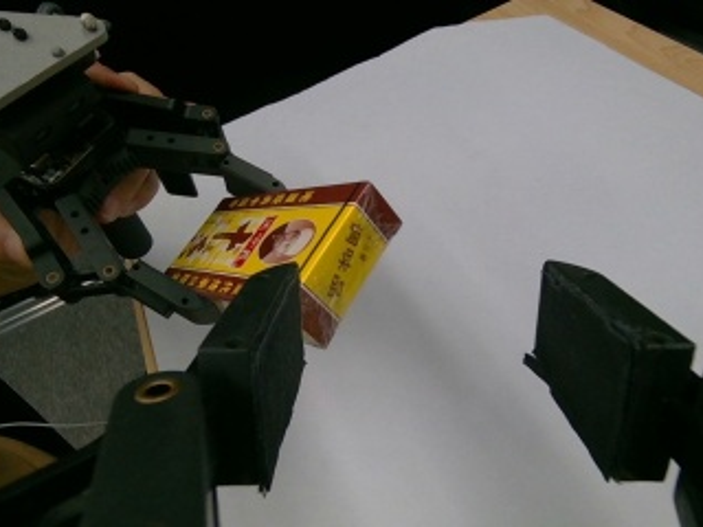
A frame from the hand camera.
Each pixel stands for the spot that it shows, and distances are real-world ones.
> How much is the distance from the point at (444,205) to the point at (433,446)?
approx. 19.4 centimetres
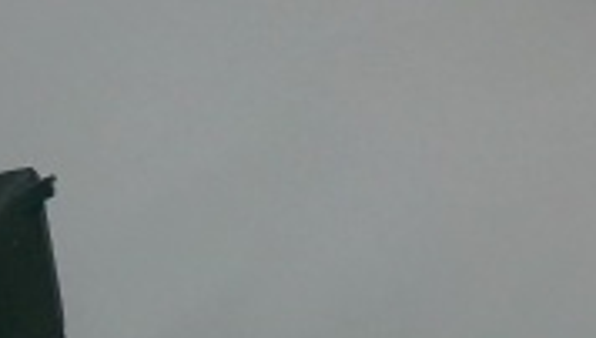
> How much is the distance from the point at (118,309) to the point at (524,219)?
approx. 13.9 centimetres
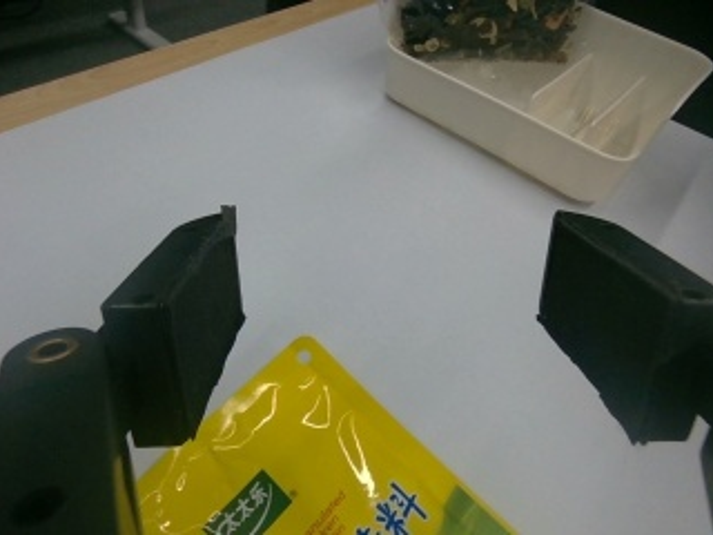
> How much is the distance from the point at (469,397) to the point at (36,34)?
approx. 197.2 centimetres
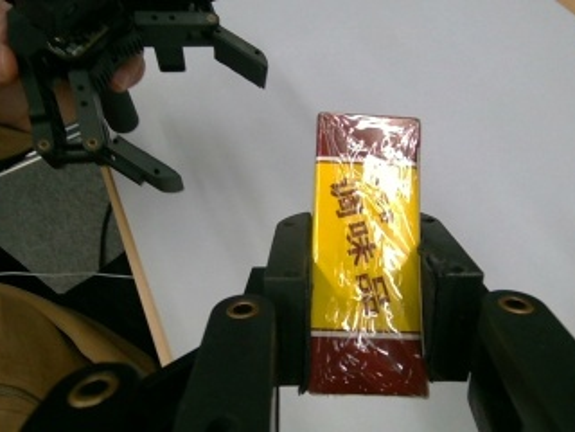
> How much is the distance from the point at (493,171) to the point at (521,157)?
approx. 3.1 centimetres
